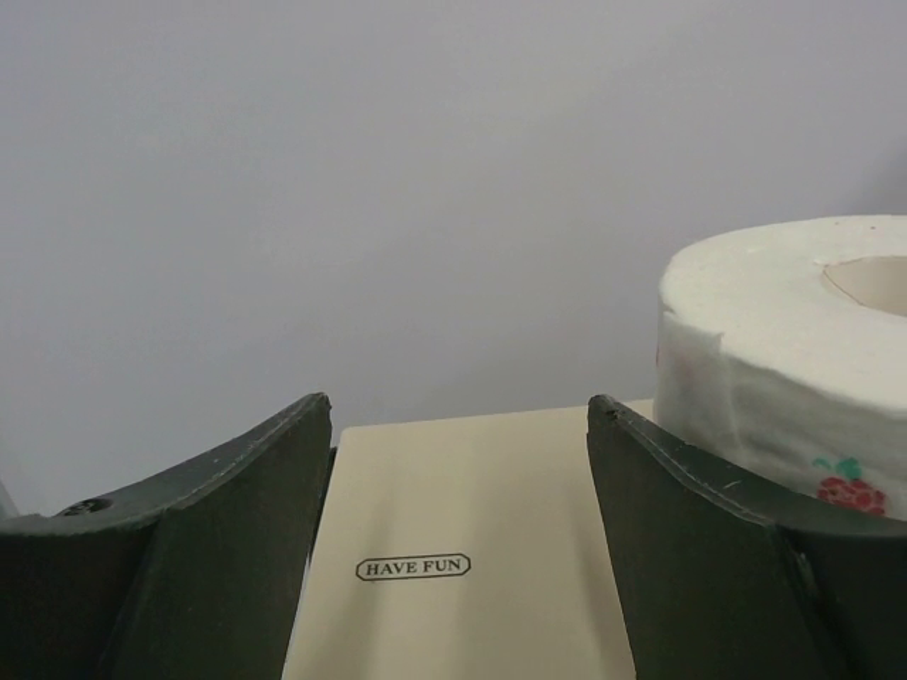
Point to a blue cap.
Blue cap not visible.
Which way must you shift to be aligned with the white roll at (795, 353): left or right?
Right.
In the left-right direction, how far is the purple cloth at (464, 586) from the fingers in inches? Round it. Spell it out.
No purple cloth in this image.
